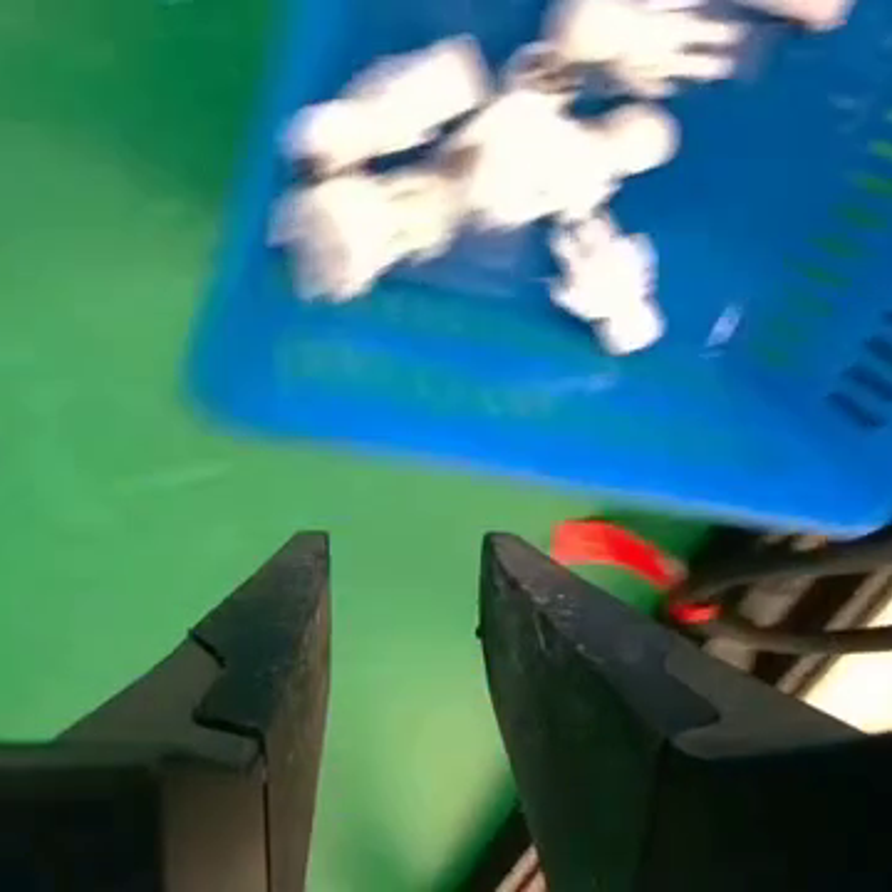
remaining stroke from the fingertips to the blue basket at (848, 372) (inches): 2.9
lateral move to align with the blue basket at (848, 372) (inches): right: 3.8
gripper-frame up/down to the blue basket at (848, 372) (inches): up: 0.3
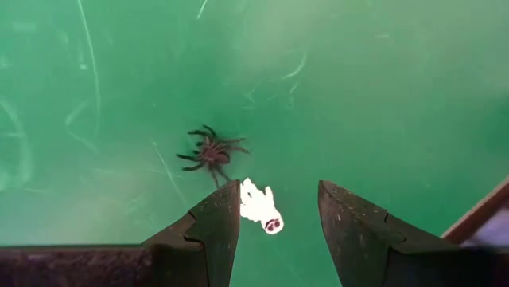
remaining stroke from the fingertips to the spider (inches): 1.1
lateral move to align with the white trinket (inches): left: 0.3
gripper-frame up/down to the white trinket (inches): down: 1.0
